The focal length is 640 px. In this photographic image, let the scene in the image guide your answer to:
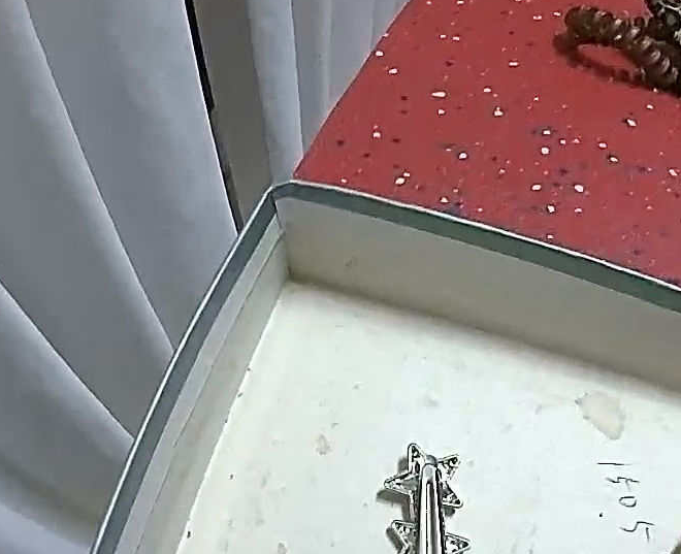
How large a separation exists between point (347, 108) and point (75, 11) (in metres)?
0.184

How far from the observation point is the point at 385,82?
0.730 ft

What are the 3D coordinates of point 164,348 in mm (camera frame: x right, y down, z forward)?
(-131, 48, 463)

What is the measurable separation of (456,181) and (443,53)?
0.070m

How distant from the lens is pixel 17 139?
0.273 metres

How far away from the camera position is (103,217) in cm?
35.3

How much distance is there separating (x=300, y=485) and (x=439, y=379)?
0.138 ft

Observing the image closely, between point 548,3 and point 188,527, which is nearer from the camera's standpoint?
point 188,527

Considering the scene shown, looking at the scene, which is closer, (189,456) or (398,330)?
(189,456)

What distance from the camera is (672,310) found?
0.131m

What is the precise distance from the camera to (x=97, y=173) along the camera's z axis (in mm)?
368

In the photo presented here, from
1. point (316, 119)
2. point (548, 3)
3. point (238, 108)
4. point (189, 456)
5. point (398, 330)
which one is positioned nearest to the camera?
point (189, 456)

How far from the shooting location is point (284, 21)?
0.526 metres

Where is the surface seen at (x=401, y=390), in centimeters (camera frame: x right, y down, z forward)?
(1.5, 2.7, 15.1)

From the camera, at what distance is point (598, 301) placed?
13.8 centimetres

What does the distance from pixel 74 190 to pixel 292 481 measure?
244mm

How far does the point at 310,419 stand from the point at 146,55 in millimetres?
291

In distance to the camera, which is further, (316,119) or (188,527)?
(316,119)

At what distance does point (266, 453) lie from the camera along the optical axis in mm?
143

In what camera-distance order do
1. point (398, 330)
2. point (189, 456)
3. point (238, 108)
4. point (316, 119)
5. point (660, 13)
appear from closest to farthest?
point (189, 456), point (398, 330), point (660, 13), point (238, 108), point (316, 119)

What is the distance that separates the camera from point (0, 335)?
10.90 inches

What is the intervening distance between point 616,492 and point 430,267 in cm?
6.9

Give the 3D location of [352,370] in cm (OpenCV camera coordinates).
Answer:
(0.3, 2.3, 15.4)
